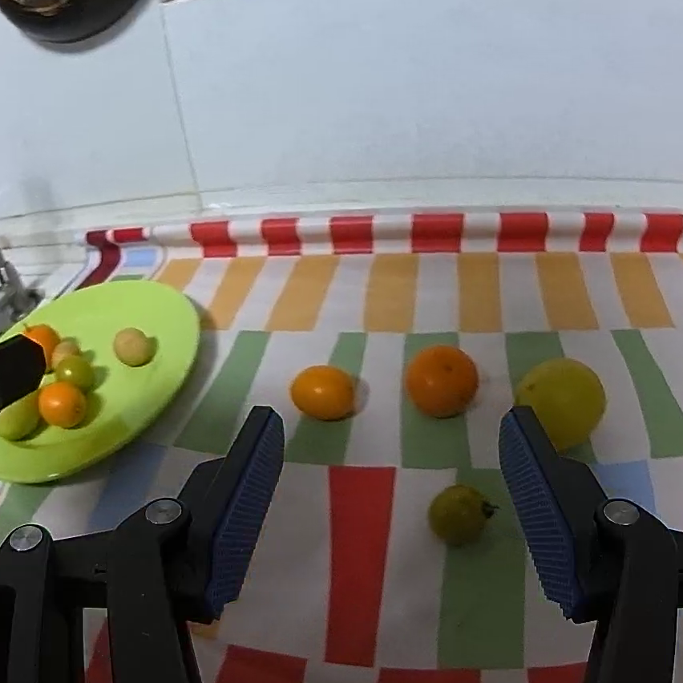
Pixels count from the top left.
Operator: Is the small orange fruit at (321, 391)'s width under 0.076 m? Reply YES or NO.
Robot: YES.
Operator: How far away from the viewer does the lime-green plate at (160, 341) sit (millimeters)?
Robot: 342 mm.
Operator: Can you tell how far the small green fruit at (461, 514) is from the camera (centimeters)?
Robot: 20.5 cm.
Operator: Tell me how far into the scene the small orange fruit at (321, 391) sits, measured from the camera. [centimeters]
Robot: 27.6 cm.
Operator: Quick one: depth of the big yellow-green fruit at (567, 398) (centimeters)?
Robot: 23.2 cm.
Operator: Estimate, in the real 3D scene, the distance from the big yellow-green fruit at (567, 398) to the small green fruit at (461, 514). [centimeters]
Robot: 7.8 cm.
